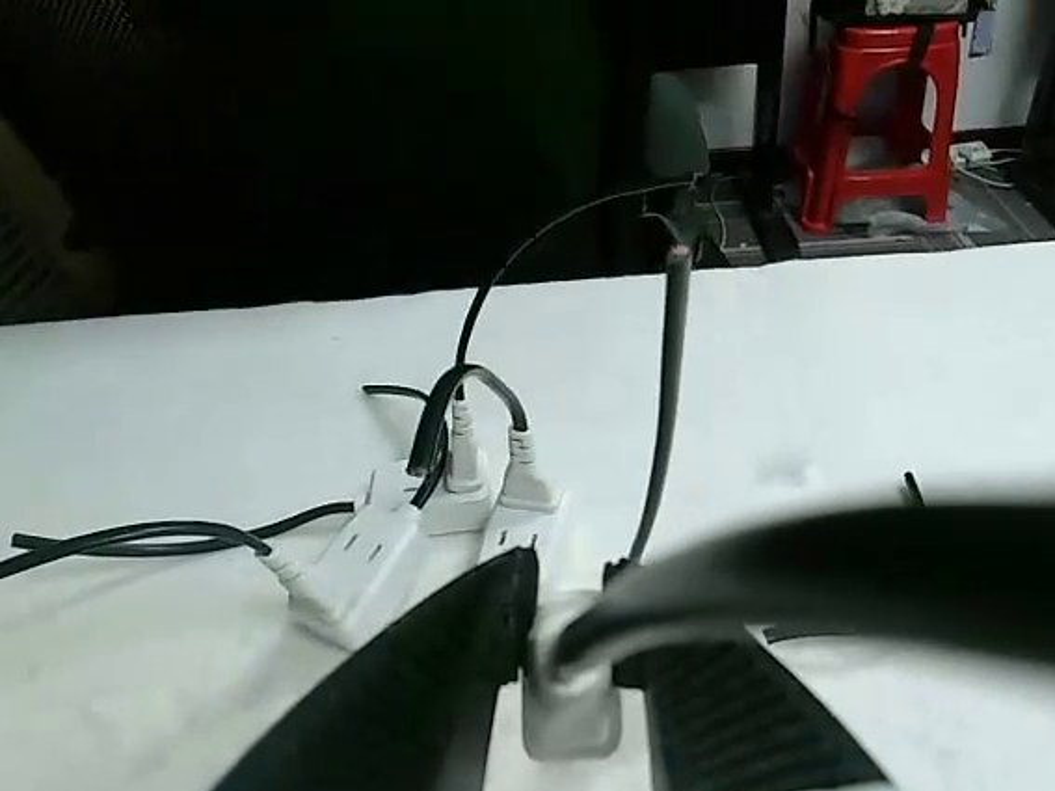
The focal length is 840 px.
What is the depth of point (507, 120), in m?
0.542
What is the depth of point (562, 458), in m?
0.372
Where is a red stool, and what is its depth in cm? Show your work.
Location: (858, 54)
Edge pixels: (799, 127), (951, 127)
Size in the image = 951 - 799 = 152 px
Real size ≈ 26.1 cm
Distance = focal length × real size / size in the image = 840 × 26.1 / 152 = 144.2 cm
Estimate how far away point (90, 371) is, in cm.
44.2
